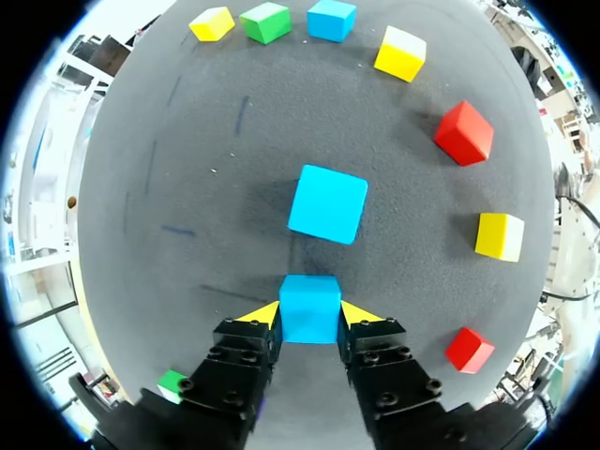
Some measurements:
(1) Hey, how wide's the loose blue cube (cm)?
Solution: 3.0 centimeters
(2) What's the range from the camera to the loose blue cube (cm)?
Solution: 8.5 centimeters
